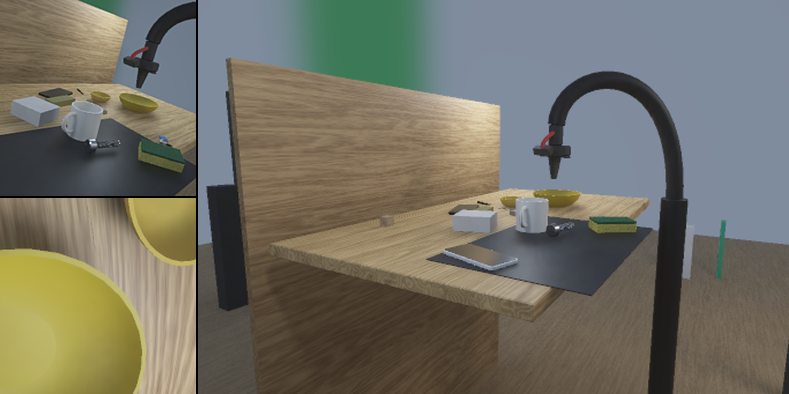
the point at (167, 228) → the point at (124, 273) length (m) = 0.046
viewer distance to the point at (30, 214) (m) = 0.173
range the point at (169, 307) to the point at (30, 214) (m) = 0.131
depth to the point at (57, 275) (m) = 0.171
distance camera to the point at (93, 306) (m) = 0.189
